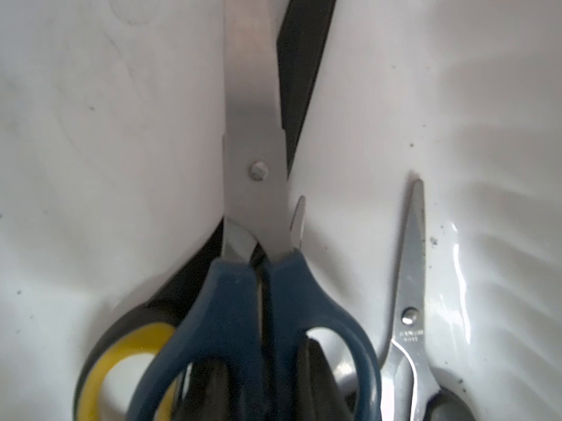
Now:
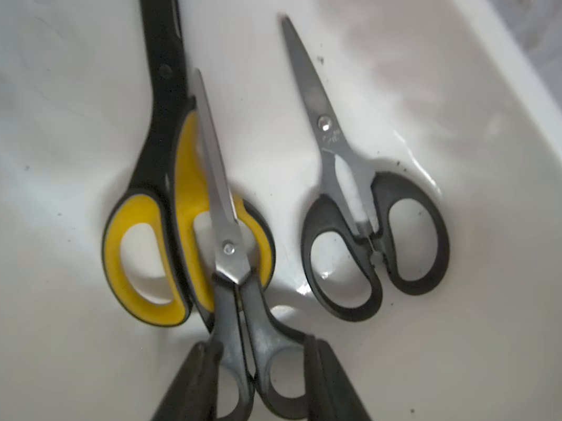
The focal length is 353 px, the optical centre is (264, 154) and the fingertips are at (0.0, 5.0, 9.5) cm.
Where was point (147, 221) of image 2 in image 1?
[154, 353]
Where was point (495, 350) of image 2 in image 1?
out of view
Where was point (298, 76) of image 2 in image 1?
[399, 250]
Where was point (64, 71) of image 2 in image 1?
[114, 115]
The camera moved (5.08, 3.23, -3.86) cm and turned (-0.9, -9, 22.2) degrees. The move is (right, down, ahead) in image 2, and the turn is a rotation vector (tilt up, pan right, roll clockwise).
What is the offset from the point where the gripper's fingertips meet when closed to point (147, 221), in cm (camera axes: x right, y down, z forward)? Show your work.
In image 1: (154, 353)
Lens distortion: small
Without the rotation = (154, 353) rotated by (0.9, 9, -22.2) degrees = (291, 358)
Parallax in x = 291 - 147 = 144 px
Pixels from centre = 291 - 264 = 27 px
Depth = (focal length * move right - pixels from centre * move ahead) / parallax = (353 * 5.08 - 27 * (-3.86)) / 144 = (1793.24 - (-104.22)) / 144 = 1897.46 / 144 = 13.2 cm
Right of the camera ~ -4.3 cm
Down from the camera ~ 2.3 cm
Offset = (right, down, depth) - fingertips = (-4.3, 2.3, 13.2) - (0.0, 5.0, 9.5) = (-4.3, -2.7, 3.7) cm
Between the fingers? no
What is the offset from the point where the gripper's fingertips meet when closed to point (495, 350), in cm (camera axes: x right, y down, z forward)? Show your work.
In image 1: out of view, so can't triangulate
Depth ~ 11.6 cm
Right of the camera ~ 7.6 cm
Down from the camera ~ 6.0 cm
Offset = (right, down, depth) - fingertips = (7.6, 6.0, 11.6) - (0.0, 5.0, 9.5) = (7.6, 1.0, 2.1) cm
Between the fingers? no
